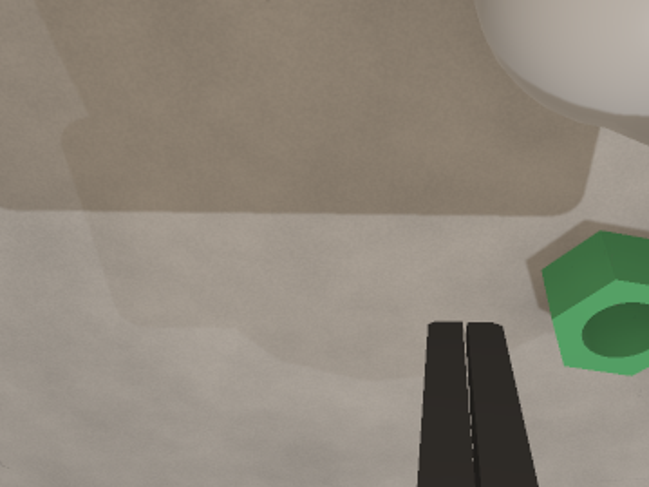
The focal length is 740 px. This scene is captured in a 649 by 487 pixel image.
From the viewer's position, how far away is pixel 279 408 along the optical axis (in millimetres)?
234

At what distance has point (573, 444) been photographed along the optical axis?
0.782 ft

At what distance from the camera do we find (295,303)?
0.20 metres

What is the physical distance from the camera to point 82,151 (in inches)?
6.73

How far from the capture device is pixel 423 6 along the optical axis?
5.53 inches

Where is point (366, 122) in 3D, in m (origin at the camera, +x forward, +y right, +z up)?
(0.160, 0.009, 0.026)

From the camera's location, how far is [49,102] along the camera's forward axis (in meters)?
0.16

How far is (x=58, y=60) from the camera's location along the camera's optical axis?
0.510 feet

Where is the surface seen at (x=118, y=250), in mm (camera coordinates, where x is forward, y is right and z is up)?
(192, -51, -2)

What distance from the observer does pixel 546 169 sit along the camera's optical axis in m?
0.16

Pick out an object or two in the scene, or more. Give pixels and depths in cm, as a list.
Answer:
- nut (611, 281): 16.4 cm
